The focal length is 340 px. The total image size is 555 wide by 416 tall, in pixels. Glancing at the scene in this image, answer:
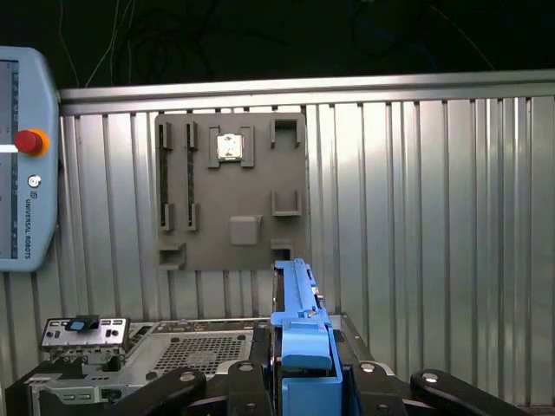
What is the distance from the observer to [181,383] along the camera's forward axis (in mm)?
100

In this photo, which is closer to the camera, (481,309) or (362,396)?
(362,396)

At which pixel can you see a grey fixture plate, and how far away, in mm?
[230,191], 474 mm

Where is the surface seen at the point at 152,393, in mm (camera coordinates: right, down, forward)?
(-35, 50, 94)

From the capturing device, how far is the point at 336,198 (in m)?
0.486

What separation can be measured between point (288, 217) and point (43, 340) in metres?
0.316

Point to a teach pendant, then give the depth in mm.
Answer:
[26,165], 444 mm

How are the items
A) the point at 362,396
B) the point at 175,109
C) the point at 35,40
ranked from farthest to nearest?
the point at 35,40, the point at 175,109, the point at 362,396

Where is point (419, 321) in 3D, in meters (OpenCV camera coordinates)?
(0.205, 0.157, 0.494)

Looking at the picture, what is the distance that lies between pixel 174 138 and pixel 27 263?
25.8cm

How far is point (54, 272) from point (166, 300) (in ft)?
0.546

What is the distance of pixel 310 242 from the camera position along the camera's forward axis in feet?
1.601

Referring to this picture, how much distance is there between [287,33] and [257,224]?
1164mm

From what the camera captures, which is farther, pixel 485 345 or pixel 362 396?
pixel 485 345

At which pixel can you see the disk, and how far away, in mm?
(299, 302), 170 mm

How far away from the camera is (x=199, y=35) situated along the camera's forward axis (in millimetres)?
1277

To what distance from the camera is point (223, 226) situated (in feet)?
1.566

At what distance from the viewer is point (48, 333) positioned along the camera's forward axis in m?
0.359

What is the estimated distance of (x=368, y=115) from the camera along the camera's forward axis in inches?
18.86

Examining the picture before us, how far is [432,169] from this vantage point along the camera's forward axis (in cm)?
48.4
